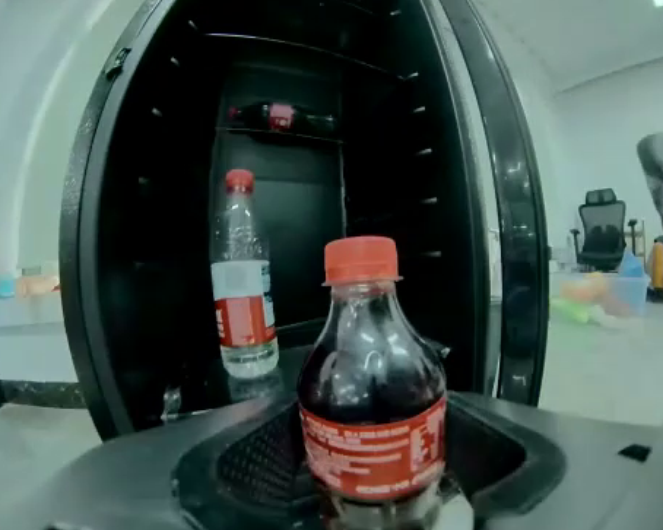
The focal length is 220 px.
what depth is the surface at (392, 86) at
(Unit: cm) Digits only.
32
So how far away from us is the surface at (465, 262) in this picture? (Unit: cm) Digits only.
22
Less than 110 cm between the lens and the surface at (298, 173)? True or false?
True
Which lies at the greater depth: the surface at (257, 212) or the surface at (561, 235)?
surface at (561, 235)
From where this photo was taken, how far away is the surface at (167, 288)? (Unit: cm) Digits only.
21
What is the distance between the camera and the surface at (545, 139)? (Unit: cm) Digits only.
148
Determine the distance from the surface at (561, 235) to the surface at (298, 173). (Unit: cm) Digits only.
246
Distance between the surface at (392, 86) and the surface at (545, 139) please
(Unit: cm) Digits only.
258
